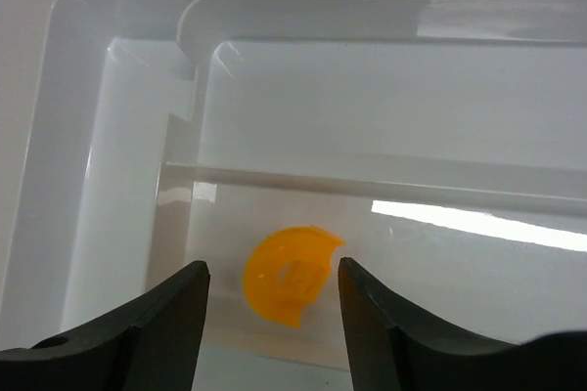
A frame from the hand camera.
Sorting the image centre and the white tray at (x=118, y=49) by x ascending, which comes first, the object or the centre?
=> The object
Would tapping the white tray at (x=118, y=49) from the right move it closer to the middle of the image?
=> No
